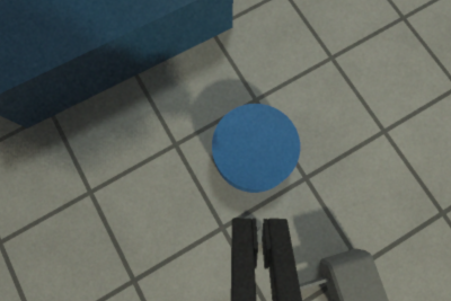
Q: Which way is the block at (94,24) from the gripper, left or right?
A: left
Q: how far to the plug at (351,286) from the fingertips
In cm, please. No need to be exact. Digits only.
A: 7
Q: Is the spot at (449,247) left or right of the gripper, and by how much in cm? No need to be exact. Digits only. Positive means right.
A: +11
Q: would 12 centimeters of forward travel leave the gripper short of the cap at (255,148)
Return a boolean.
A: false
